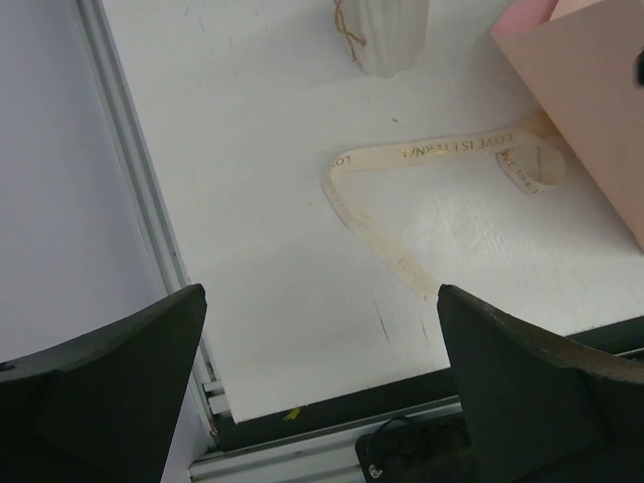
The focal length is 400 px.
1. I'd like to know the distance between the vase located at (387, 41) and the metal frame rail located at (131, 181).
37.3 cm
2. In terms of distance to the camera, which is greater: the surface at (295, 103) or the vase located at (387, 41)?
The surface at (295, 103)
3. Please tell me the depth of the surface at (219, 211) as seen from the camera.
46.9 cm
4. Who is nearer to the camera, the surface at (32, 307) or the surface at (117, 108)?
The surface at (32, 307)
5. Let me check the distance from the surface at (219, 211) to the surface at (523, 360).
42.5 cm
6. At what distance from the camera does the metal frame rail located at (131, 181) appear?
52.6 cm
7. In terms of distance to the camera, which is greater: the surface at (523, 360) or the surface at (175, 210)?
The surface at (175, 210)
